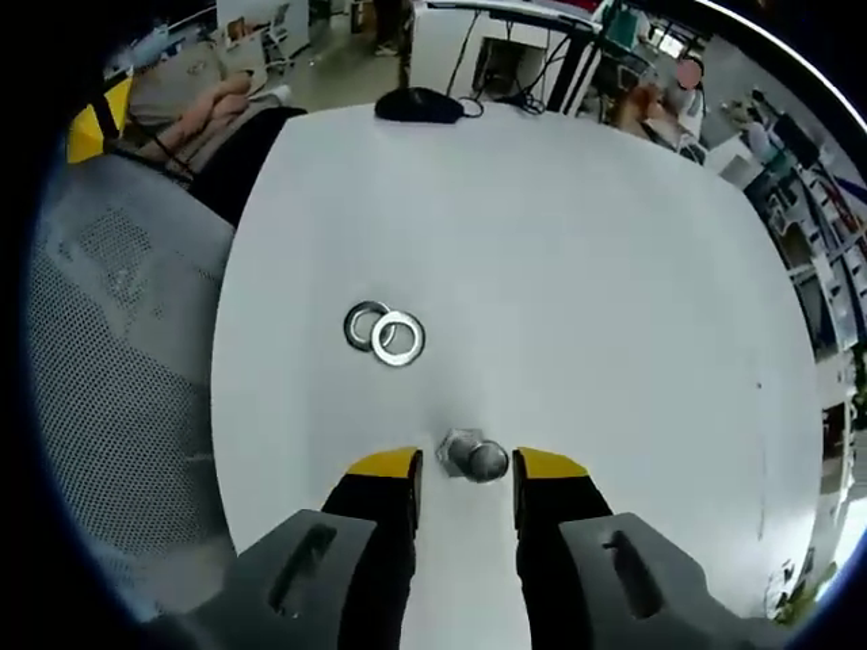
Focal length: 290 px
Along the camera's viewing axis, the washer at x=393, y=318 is 19.4 centimetres out.
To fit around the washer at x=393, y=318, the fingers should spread 3.7 centimetres.
